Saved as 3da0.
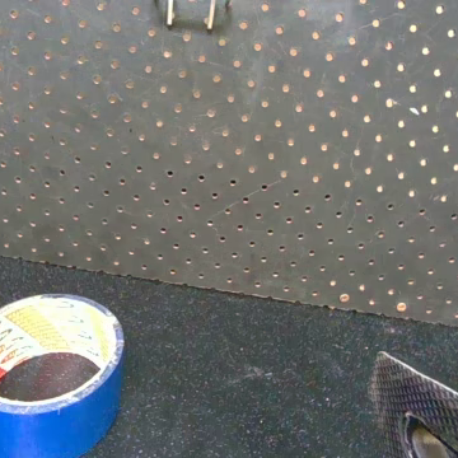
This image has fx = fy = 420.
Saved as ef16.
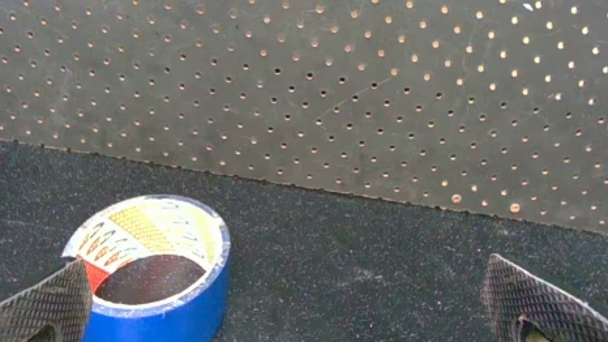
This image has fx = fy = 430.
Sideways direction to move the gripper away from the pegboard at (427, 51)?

left

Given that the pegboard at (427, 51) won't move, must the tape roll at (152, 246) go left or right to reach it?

right

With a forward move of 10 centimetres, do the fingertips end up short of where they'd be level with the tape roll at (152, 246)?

yes

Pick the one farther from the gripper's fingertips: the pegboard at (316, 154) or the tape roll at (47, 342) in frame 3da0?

the pegboard

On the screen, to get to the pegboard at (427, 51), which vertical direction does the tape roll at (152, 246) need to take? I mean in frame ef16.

up

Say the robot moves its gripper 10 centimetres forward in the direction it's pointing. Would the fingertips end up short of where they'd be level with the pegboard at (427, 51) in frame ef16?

yes

